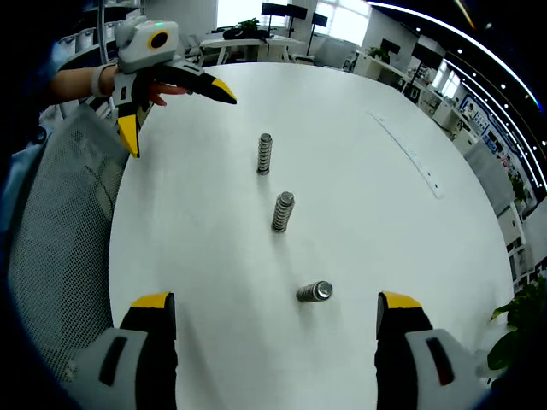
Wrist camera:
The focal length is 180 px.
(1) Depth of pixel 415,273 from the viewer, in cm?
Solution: About 18.6 centimetres from the camera.
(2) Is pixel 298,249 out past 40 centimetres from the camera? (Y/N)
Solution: N
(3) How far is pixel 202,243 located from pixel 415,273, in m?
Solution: Estimated: 0.279 metres.
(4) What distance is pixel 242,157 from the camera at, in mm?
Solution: Its depth is about 250 millimetres.
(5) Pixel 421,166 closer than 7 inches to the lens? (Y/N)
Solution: N
